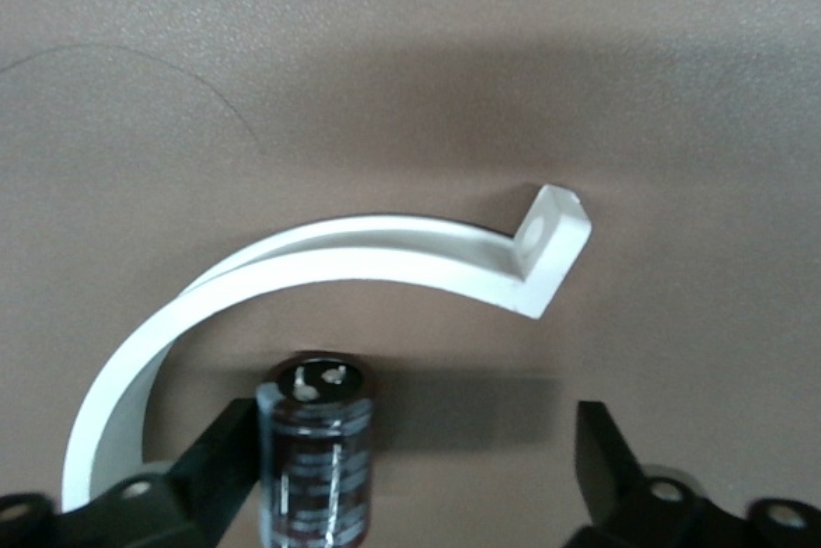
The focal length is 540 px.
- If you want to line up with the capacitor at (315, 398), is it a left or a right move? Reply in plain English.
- To center on the capacitor at (315, 398), the arm must translate left.
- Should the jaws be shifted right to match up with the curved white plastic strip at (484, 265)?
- yes
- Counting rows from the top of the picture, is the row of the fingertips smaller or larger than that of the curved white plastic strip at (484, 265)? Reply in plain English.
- The row number is larger for the fingertips.
